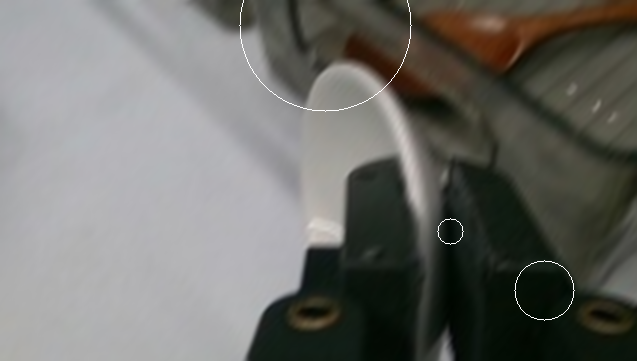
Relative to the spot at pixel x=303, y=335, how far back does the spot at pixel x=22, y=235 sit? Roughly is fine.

17 centimetres

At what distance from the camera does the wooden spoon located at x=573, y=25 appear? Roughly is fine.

24 centimetres

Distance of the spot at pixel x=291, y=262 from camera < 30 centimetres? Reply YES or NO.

YES

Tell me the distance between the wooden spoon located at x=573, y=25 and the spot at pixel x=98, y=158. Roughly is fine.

19 centimetres

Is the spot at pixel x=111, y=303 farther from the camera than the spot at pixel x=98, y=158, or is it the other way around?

the spot at pixel x=98, y=158

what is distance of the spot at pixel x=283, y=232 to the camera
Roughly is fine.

22 centimetres

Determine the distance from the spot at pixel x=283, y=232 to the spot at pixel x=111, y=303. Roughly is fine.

6 centimetres

